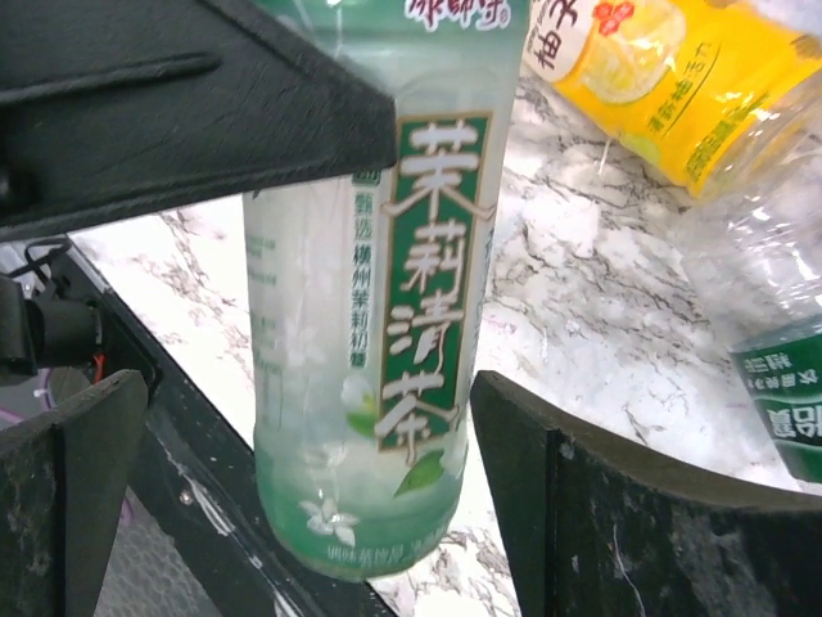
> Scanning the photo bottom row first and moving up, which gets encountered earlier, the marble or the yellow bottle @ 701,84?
the marble
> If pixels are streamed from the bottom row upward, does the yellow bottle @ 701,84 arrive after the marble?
yes
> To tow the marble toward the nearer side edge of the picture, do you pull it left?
no
